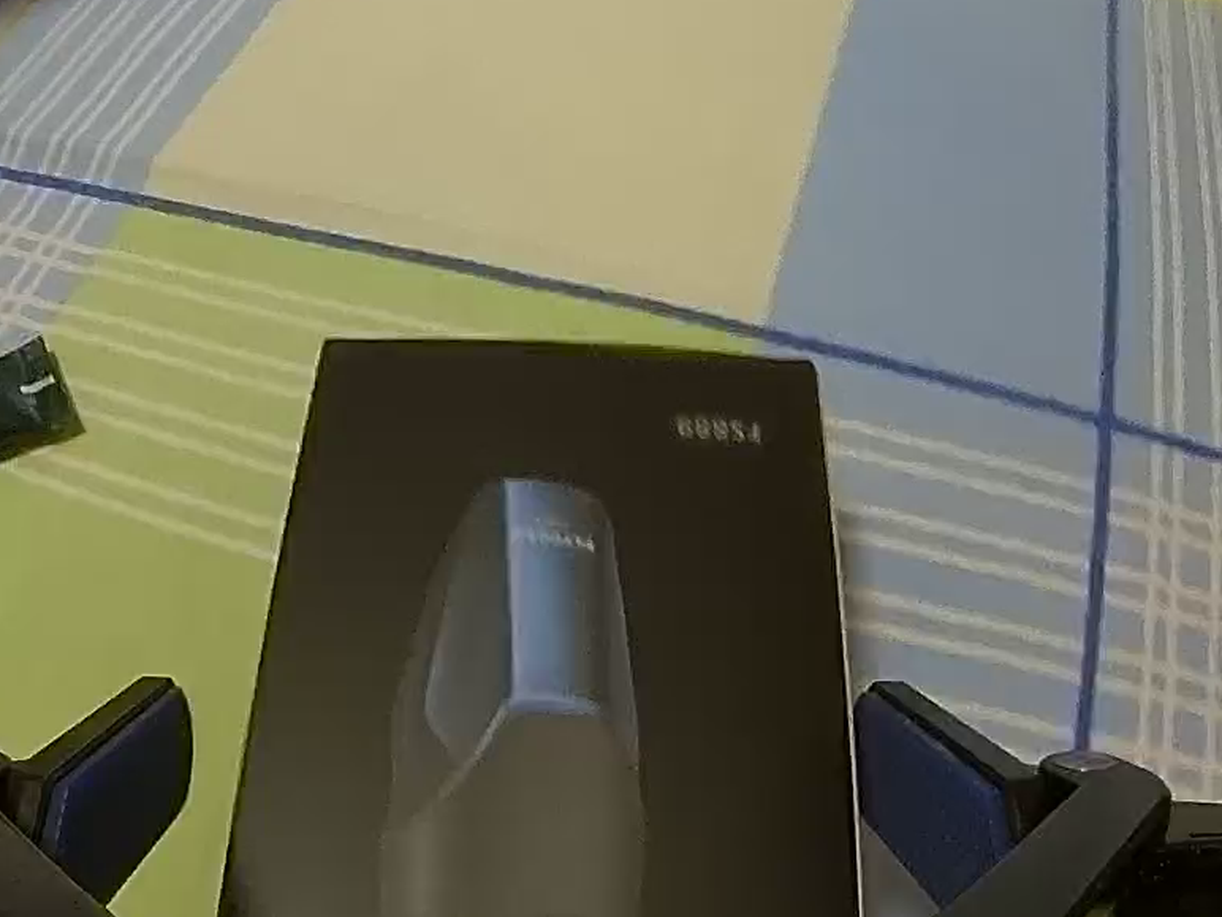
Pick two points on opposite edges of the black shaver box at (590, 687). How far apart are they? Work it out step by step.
Physical size ~ 6.6 cm
Opposite edges: (258, 687), (846, 687)
Size in pixels = 846 - 258 = 588 px
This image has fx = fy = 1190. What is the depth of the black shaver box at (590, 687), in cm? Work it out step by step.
Depth = focal length * physical size / size in pixels = 1190 * 6.6 / 588 = 13.4 cm
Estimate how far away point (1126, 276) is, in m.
0.248
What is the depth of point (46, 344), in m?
0.242
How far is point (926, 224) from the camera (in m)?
0.257
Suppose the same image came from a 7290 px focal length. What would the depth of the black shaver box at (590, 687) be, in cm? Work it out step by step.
Depth = focal length * physical size / size in pixels = 7290 * 6.6 / 588 = 81.8 cm
